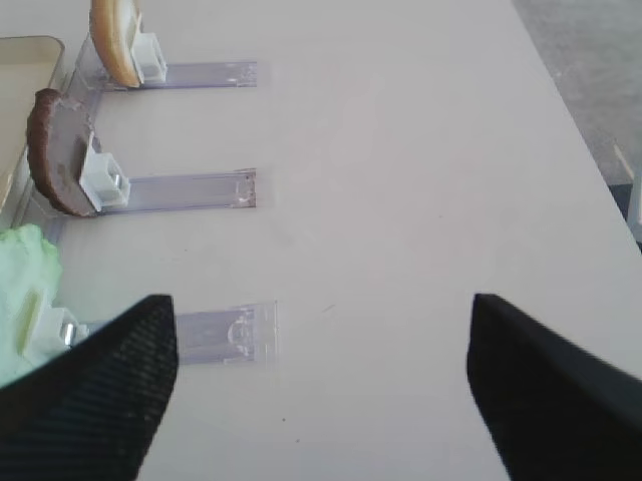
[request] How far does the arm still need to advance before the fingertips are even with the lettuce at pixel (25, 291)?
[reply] Approximately 14.8 cm
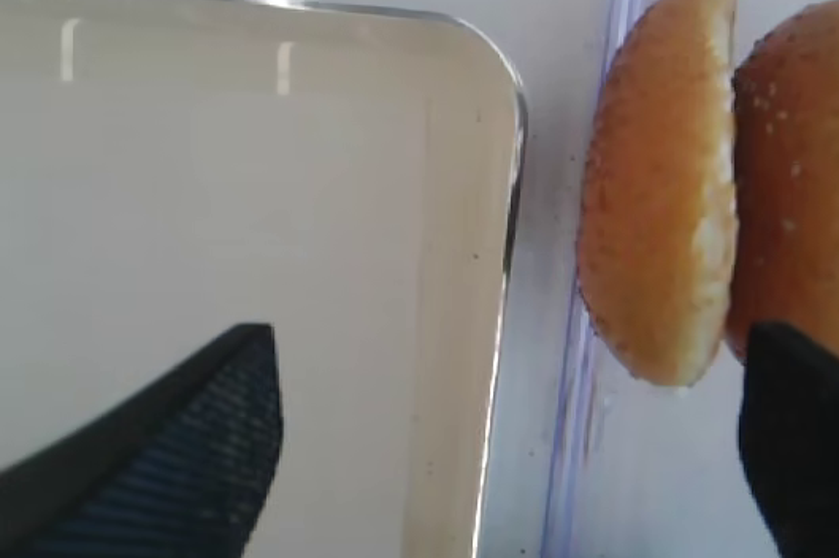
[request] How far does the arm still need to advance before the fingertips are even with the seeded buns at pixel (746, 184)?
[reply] Approximately 4.9 cm
